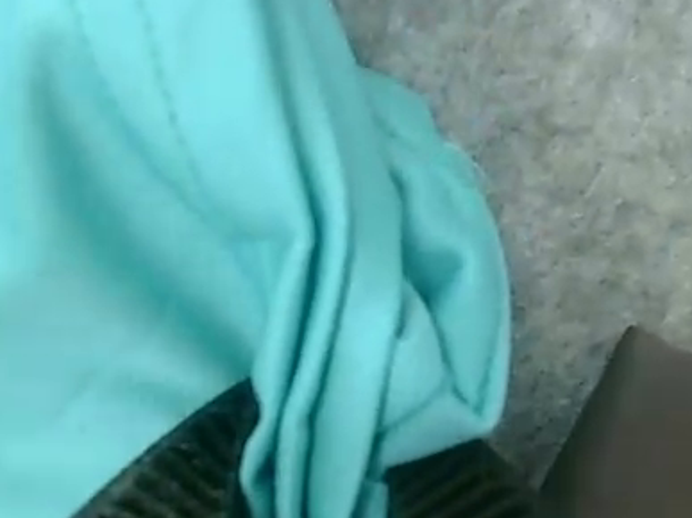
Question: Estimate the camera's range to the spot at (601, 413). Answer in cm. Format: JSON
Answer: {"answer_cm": 13}

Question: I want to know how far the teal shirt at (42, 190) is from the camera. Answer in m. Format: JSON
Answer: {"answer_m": 0.12}

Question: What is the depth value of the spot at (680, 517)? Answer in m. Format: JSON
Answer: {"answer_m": 0.13}

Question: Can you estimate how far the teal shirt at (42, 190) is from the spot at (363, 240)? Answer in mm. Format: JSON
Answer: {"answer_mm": 50}

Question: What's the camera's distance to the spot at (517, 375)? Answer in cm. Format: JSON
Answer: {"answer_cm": 13}

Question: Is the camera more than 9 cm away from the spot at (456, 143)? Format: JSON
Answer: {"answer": true}

